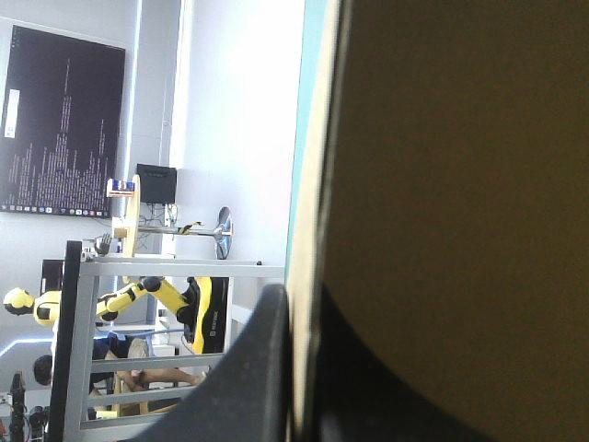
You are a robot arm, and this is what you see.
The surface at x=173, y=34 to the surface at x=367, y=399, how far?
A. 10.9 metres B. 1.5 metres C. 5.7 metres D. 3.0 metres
C.
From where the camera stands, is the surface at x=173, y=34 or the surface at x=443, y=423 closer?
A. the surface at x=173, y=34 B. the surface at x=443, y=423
B.
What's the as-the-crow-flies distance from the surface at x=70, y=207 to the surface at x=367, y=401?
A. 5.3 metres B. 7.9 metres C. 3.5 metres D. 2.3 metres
A.
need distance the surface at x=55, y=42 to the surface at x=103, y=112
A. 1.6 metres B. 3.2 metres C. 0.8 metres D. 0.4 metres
C.
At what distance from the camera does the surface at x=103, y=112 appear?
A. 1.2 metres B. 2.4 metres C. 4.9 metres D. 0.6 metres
C.
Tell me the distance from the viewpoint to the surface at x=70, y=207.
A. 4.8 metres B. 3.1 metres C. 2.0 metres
A.
